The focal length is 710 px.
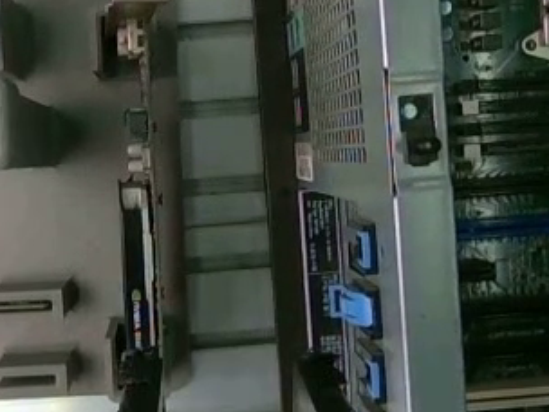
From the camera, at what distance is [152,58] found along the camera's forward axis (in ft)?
1.145

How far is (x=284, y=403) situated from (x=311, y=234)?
0.296 ft

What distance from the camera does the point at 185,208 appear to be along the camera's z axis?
0.363 metres

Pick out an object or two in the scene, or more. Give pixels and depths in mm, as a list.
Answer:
- gpu [139, 228]: 281 mm

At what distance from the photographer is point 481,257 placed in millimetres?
364

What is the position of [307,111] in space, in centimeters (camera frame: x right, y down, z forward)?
(1.4, -4.2, 31.6)

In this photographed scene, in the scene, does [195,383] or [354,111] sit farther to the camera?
[195,383]

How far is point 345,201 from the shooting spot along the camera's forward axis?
0.854 ft

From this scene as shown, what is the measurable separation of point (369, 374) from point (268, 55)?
0.170m

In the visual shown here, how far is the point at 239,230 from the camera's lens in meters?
0.367

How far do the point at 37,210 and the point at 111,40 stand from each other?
9.4 centimetres

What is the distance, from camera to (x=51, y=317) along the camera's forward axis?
0.350 m

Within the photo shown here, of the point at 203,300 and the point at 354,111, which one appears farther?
the point at 203,300

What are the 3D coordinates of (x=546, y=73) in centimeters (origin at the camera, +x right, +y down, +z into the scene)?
(13.1, -6.5, 36.0)

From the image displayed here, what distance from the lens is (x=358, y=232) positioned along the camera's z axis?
0.762ft

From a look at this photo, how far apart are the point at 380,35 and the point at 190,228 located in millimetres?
189

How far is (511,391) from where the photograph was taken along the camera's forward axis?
35.9 cm

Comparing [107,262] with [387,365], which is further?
[107,262]
